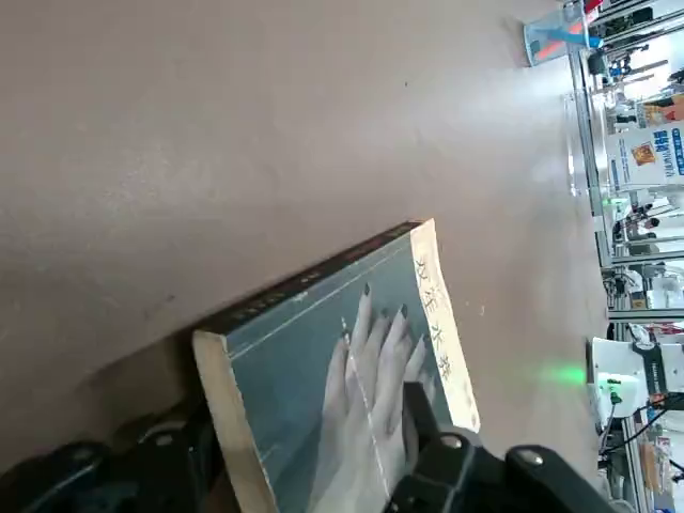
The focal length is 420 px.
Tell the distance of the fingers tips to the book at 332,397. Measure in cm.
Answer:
0.6 cm
